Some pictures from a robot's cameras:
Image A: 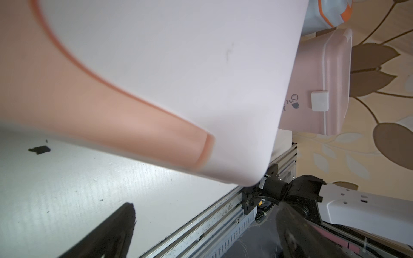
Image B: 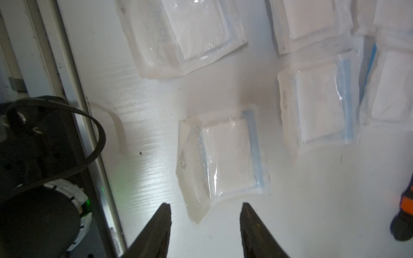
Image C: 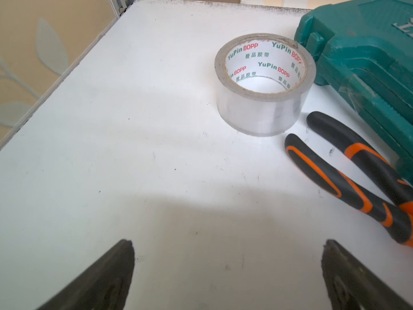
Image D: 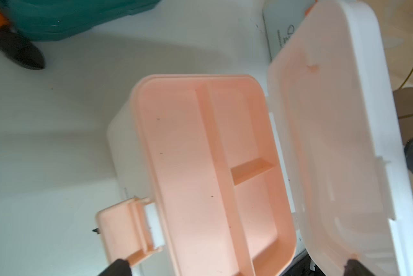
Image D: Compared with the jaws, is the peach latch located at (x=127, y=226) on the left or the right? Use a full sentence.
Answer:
To center on the peach latch located at (x=127, y=226), the arm must translate left.
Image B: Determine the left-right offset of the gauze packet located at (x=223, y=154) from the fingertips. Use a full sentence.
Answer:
Seen from the wrist camera, the gauze packet located at (x=223, y=154) is offset from the fingertips by 2 centimeters right.
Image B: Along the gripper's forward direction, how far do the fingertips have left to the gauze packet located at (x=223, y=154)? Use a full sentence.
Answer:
Counting only the direction the gripper points, the gauze packet located at (x=223, y=154) is ahead of the jaw tips by 7 centimeters.
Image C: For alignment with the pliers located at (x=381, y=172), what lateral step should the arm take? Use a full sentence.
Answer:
In the left-right direction, the pliers located at (x=381, y=172) is displaced from the claw by 12 centimeters right.
